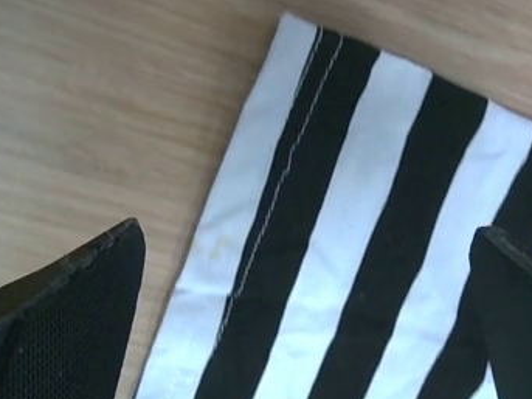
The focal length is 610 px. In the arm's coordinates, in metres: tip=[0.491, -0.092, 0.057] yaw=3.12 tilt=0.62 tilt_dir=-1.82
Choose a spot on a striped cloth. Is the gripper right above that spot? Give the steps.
Striped cloth: at (315, 392)
Where the gripper would land: (292, 189)
Error right in the picture ≈ 0.008 m
Error up in the picture ≈ -0.075 m
Picture right, in the arm's axes = (cos(yaw), sin(yaw)) = (cos(3.12), sin(3.12)) = (-1.000, 0.022)
Picture up, in the arm's axes = (-sin(yaw), cos(yaw)) = (-0.022, -1.000)
Move = error right × picture right + error up × picture up = 0.008 × (-1.000, 0.022) + (-0.075) × (-0.022, -1.000) = (-0.006, 0.075) m
New position = tip + move = (0.491, -0.092) + (-0.006, 0.075) = (0.485, -0.017) m
Distance to move = √((-0.006)² + 0.075²) = 0.075 m
Lined up (within 0.02 m)? 0.075 ≥ 0.02, so no
